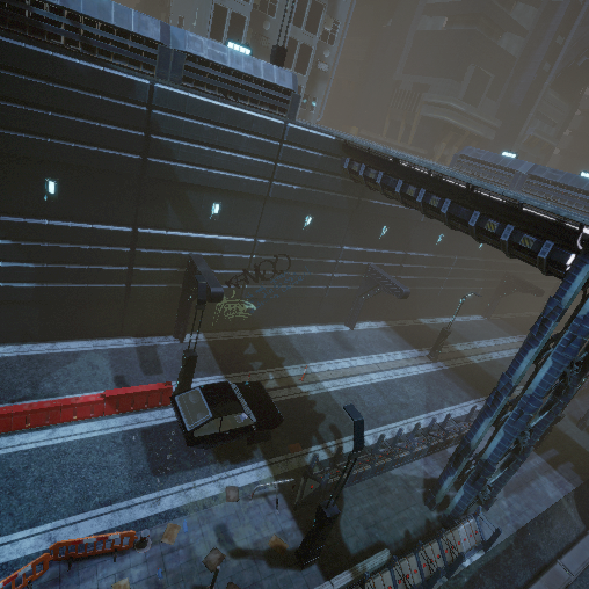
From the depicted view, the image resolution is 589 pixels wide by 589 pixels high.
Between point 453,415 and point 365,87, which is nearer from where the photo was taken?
point 453,415

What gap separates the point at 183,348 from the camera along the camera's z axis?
1963 cm

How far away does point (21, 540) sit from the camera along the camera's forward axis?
420 inches

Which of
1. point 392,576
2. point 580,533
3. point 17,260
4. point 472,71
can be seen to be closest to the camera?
point 392,576

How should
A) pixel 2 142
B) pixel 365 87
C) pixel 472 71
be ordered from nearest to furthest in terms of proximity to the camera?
1. pixel 2 142
2. pixel 472 71
3. pixel 365 87

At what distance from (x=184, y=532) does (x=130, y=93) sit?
50.0 feet

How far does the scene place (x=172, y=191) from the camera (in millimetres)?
16439

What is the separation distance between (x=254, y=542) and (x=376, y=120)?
48.5m

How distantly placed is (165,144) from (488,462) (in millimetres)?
17137

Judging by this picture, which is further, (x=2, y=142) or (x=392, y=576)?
(x=2, y=142)

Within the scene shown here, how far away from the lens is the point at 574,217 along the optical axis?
10.2 meters

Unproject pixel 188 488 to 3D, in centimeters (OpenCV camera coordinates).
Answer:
(-364, 664, 1324)

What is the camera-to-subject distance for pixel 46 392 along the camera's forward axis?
15.0 metres

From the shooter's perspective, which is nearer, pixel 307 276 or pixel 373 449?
pixel 373 449

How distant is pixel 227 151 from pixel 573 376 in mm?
16323

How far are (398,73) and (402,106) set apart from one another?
5.38 meters

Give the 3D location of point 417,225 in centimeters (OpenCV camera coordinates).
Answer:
(866, -489, 2556)

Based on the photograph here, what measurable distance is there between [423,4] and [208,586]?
55.2 metres

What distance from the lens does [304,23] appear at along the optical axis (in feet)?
92.1

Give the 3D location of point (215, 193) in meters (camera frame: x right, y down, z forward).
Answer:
(-3.74, -4.85, 17.40)

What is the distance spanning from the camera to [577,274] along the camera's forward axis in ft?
35.1

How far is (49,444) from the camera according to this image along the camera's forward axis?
13.2m

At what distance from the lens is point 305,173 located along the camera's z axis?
62.0 feet
